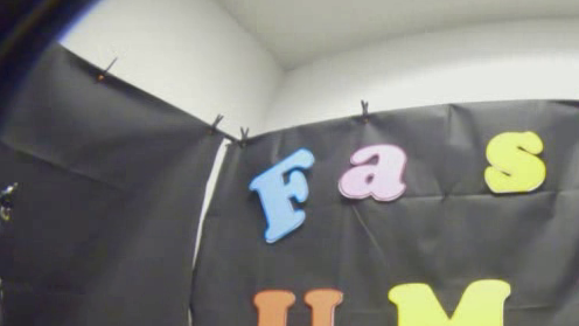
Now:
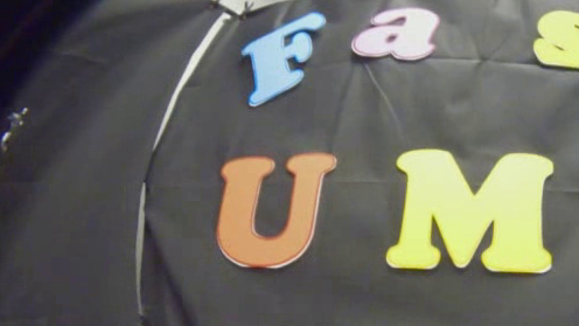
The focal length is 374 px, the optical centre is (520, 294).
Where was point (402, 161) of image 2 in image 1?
[392, 295]
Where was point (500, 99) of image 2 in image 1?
[462, 232]
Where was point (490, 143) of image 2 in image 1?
[458, 273]
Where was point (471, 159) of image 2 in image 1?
[444, 289]
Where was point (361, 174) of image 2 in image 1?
[363, 306]
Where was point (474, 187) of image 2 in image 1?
[449, 313]
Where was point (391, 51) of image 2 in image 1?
[371, 193]
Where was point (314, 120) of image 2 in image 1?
[320, 260]
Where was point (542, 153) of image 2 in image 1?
[500, 277]
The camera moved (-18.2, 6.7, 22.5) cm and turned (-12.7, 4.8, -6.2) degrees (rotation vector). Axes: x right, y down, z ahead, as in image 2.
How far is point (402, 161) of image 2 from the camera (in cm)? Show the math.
Match in image 1: (392, 295)
Lens distortion: too large to triangulate
Depth by eye: about 78.2 cm
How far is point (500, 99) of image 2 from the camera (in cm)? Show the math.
Match in image 1: (462, 232)
Lens distortion: too large to triangulate
Depth by eye: about 81.1 cm
